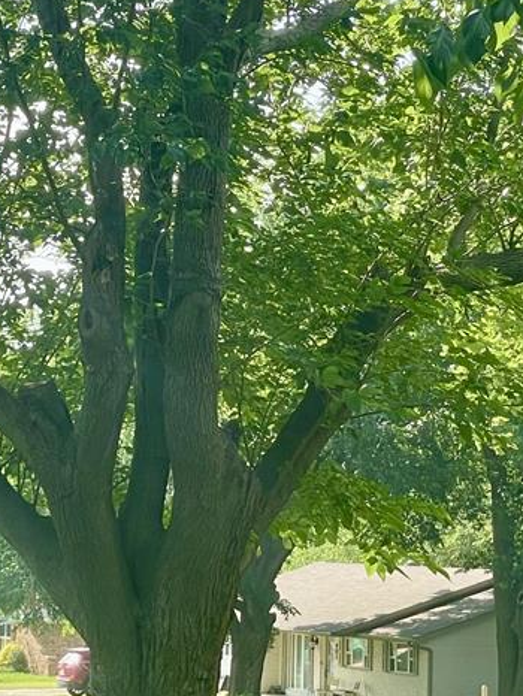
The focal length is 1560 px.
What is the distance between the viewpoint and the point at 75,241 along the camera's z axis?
15077 mm

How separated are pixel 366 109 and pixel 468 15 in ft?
40.1

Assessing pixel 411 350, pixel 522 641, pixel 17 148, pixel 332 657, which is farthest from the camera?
pixel 332 657

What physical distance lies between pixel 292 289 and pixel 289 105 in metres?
3.06

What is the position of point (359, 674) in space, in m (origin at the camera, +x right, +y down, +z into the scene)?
(3.35, 11.20, 54.08)

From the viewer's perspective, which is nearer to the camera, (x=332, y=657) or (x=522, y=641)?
(x=522, y=641)

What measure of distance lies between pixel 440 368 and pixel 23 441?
5.23m

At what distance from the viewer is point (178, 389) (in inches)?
594

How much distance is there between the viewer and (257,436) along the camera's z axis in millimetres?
18053

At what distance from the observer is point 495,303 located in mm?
17883

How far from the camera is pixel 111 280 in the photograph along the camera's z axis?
15130 mm

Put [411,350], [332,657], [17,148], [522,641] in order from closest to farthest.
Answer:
[17,148]
[411,350]
[522,641]
[332,657]

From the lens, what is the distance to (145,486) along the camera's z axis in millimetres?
16043

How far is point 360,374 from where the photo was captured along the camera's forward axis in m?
15.9

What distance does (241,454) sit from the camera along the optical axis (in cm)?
1650

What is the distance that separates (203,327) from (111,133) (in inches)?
102

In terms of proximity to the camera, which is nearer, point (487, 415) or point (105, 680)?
point (105, 680)

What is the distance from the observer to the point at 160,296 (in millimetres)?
16353

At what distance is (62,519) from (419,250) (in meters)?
4.72

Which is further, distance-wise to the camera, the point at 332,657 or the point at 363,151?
the point at 332,657

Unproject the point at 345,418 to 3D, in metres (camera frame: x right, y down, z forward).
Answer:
(0.88, 0.74, 16.47)

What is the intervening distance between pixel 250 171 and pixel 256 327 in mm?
1911

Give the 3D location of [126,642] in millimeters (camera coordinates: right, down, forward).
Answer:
(-1312, 2862, 15183)
